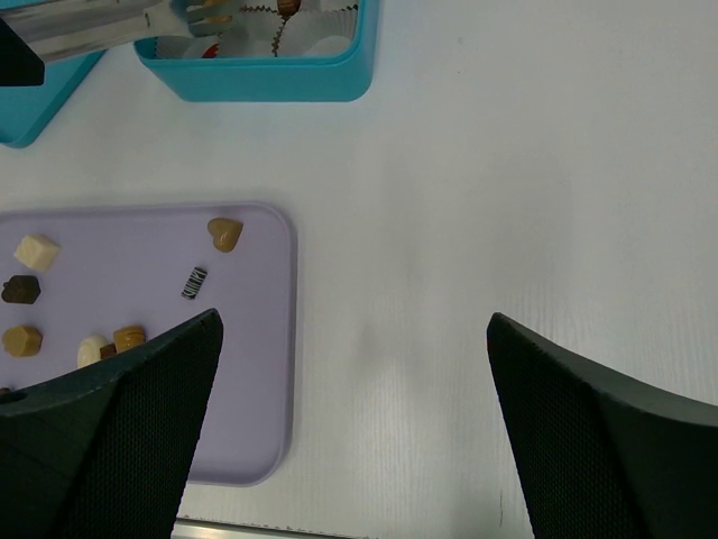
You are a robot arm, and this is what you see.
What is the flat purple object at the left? A tray.
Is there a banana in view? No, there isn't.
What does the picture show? A gripper's view of a white table with a purple tray holding small chocolate-like pieces, and a teal box with white liners at the top.
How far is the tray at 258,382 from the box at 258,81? 23.7 cm.
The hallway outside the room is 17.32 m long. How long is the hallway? 17.32 m
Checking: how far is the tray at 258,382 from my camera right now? 34.5 cm.
